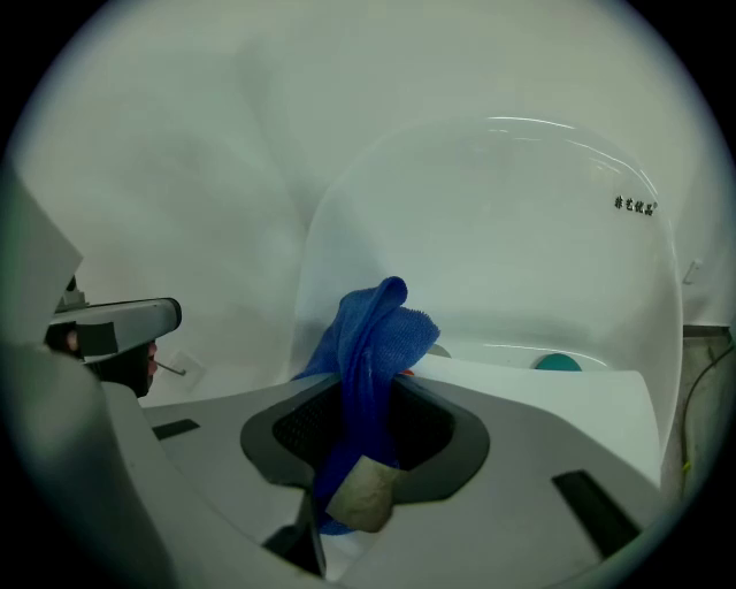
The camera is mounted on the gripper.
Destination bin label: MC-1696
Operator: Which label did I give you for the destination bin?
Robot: MC-1696
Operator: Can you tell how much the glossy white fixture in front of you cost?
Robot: No, I can't tell its price from the photo.
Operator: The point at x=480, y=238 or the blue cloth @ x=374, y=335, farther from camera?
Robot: The point at x=480, y=238.
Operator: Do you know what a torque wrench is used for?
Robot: It is used to tighten a bolt or nut to a specific torque.
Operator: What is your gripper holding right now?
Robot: A blue cloth
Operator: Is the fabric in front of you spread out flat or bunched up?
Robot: It is bunched up.
